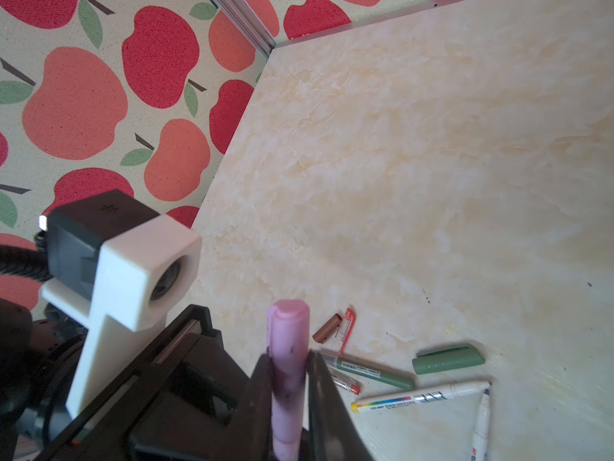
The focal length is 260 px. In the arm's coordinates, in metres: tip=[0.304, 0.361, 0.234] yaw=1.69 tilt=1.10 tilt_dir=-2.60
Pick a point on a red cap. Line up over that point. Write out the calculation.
Red cap: at (349, 323)
Where the gripper would land: (285, 366)
Gap right in the image ≈ -0.076 m (measured in the arm's xy plane; from this camera angle, the point appears right of the landing spot)
Gap up in the image ≈ 0.039 m
Image right, in the arm's axes = (cos(yaw), sin(yaw)) = (cos(1.69), sin(1.69)) = (-0.119, 0.993)
Image up, in the arm's axes = (-sin(yaw), cos(yaw)) = (-0.993, -0.119)
Move = gap right * image right + gap up * image up = -0.076 * (-0.119, 0.993) + 0.039 * (-0.993, -0.119) = (-0.030, -0.080) m
Goal = tip + move = (0.304, 0.361) + (-0.030, -0.080) = (0.274, 0.281) m
Length of the move = sqrt((-0.030)^2 + (-0.080)^2) = 0.085 m
Already lined up (within 0.02 m)? 0.085 >= 0.02, so no
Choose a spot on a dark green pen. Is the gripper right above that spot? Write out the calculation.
Dark green pen: at (374, 372)
Where the gripper would land: (285, 366)
Gap right in the image ≈ -0.051 m (measured in the arm's xy plane; from this camera angle, the point appears right of the landing spot)
Gap up in the image ≈ -0.008 m
Image right, in the arm's axes = (cos(yaw), sin(yaw)) = (cos(1.69), sin(1.69)) = (-0.119, 0.993)
Image up, in the arm's axes = (-sin(yaw), cos(yaw)) = (-0.993, -0.119)
Move = gap right * image right + gap up * image up = -0.051 * (-0.119, 0.993) + (-0.008) * (-0.993, -0.119) = (0.014, -0.050) m
Goal = tip + move = (0.304, 0.361) + (0.014, -0.050) = (0.318, 0.311) m
Length of the move = sqrt(0.014^2 + (-0.050)^2) = 0.052 m
Lined up (within 0.02 m)? 0.052 >= 0.02, so no
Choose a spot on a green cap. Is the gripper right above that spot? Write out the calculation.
Green cap: at (449, 359)
Where the gripper would land: (285, 366)
Gap right in the image ≈ 0.019 m
Gap up in the image ≈ 0.002 m
Image right, in the arm's axes = (cos(yaw), sin(yaw)) = (cos(1.69), sin(1.69)) = (-0.119, 0.993)
Image up, in the arm's axes = (-sin(yaw), cos(yaw)) = (-0.993, -0.119)
Move = gap right * image right + gap up * image up = 0.019 * (-0.119, 0.993) + 0.002 * (-0.993, -0.119) = (-0.004, 0.019) m
Goal = tip + move = (0.304, 0.361) + (-0.004, 0.019) = (0.300, 0.380) m
Length of the move = sqrt((-0.004)^2 + 0.019^2) = 0.019 m
Lined up (within 0.02 m)? 0.019 < 0.02, so yes
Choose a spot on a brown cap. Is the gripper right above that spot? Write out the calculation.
Brown cap: at (327, 327)
Where the gripper would land: (285, 366)
Gap right in the image ≈ -0.103 m (measured in the arm's xy plane; from this camera angle, the point appears right of the landing spot)
Gap up in the image ≈ 0.035 m
Image right, in the arm's axes = (cos(yaw), sin(yaw)) = (cos(1.69), sin(1.69)) = (-0.119, 0.993)
Image up, in the arm's axes = (-sin(yaw), cos(yaw)) = (-0.993, -0.119)
Move = gap right * image right + gap up * image up = -0.103 * (-0.119, 0.993) + 0.035 * (-0.993, -0.119) = (-0.022, -0.106) m
Goal = tip + move = (0.304, 0.361) + (-0.022, -0.106) = (0.282, 0.255) m
Length of the move = sqrt((-0.022)^2 + (-0.106)^2) = 0.108 m
Lined up (within 0.02 m)? 0.108 >= 0.02, so no
